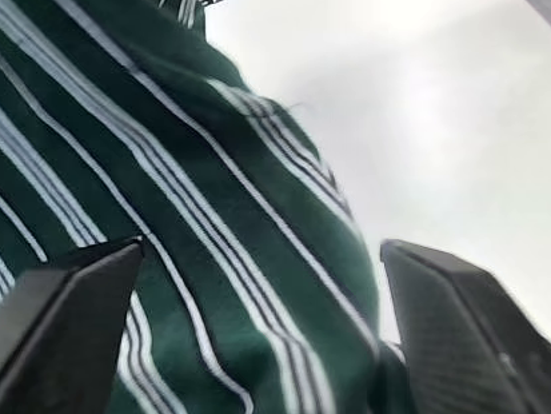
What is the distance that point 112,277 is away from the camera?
0.262 ft

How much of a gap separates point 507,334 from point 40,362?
0.222 ft

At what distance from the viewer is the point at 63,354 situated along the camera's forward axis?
6.1cm

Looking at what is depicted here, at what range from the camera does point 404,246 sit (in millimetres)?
93

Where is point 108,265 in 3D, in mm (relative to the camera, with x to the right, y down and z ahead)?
(-33, 12, 79)

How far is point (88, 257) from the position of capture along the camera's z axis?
7.5 centimetres

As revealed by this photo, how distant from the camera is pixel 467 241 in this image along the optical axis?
16.9 cm

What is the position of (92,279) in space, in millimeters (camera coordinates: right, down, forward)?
(-33, 13, 72)

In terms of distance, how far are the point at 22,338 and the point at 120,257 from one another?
3.1 cm

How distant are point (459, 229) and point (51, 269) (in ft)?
0.512

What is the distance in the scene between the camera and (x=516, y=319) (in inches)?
2.54

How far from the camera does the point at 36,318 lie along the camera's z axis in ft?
0.189

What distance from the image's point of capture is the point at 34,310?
0.059 m

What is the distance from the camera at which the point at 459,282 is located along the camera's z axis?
71mm

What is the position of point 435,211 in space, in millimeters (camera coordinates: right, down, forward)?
(70, 2, 182)
